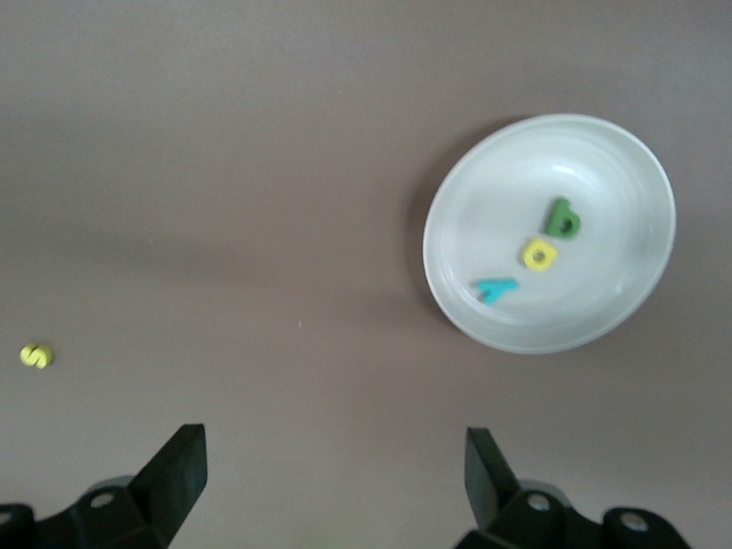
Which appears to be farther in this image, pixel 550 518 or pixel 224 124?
pixel 224 124

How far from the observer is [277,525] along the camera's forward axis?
0.524 m

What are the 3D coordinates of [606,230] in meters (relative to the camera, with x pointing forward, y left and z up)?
(0.365, -0.197, 0.038)

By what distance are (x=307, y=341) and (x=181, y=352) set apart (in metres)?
0.127

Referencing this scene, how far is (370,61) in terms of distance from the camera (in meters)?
0.330

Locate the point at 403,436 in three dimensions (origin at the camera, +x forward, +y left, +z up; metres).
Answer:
(0.464, -0.036, -0.168)

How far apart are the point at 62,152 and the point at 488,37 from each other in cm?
35.2

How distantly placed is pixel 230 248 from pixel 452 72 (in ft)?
0.765

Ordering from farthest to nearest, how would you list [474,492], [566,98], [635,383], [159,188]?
[635,383], [159,188], [566,98], [474,492]

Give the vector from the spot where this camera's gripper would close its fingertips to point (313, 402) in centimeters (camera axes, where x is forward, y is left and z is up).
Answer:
(28.8, 4.5, -6.9)

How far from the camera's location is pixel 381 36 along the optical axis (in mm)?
323

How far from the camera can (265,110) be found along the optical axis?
0.346 meters

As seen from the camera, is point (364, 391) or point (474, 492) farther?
point (364, 391)

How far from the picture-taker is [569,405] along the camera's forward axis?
43.9 centimetres

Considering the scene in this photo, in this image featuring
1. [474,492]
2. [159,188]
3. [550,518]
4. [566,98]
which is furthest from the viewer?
[159,188]

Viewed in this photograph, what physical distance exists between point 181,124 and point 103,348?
0.240 m

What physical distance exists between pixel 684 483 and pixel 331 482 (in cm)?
38.1

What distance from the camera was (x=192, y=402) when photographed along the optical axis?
18.05 inches

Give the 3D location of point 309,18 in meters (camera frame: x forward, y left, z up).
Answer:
(0.320, 0.043, 0.188)

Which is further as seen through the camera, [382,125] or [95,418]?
[95,418]

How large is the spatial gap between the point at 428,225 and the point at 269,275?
0.493 ft

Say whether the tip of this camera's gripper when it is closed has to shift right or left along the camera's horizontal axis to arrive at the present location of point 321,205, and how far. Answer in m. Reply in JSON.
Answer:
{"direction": "left", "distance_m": 0.029}

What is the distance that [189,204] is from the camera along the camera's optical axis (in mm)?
377

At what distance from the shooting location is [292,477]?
0.493 meters

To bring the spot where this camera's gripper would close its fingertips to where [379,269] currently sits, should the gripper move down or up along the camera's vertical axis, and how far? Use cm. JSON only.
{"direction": "up", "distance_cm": 6.6}

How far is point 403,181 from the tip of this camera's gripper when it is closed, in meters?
0.245

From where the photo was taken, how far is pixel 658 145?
1.130ft
